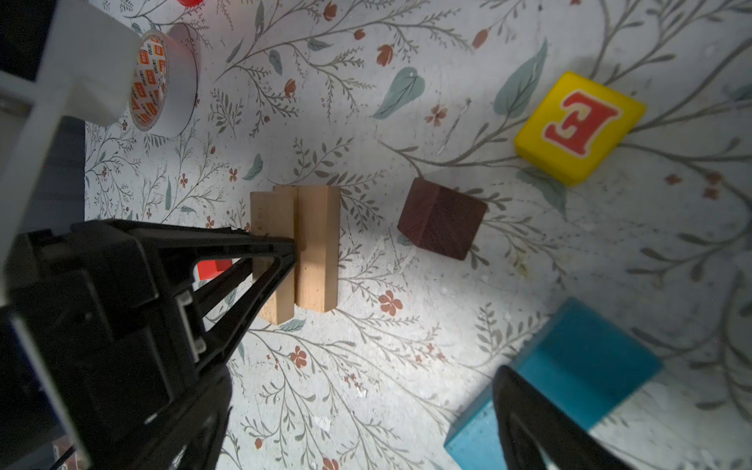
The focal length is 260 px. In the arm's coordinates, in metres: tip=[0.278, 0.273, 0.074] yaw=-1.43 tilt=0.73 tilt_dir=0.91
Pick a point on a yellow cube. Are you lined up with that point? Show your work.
Yellow cube: at (586, 116)
Where the gripper would land, going straight down: (419, 328)
Gap right in the picture ~ 0.072 m
Gap up in the picture ~ 0.088 m
Picture right, in the arm's axes = (cos(yaw), sin(yaw)) = (cos(-1.43), sin(-1.43)) = (0.140, -0.990)
Picture up, in the arm's axes = (-sin(yaw), cos(yaw)) = (0.990, 0.140)
Move = gap right * picture right + gap up * picture up = 0.072 * (0.140, -0.990) + 0.088 * (0.990, 0.140) = (0.097, -0.059) m
Goal = tip + move = (0.278, 0.273) + (0.097, -0.059) = (0.375, 0.214) m
Length of the move = sqrt(0.097**2 + (-0.059)**2) = 0.114 m
Lined up (within 0.02 m)? 0.114 >= 0.02, so no
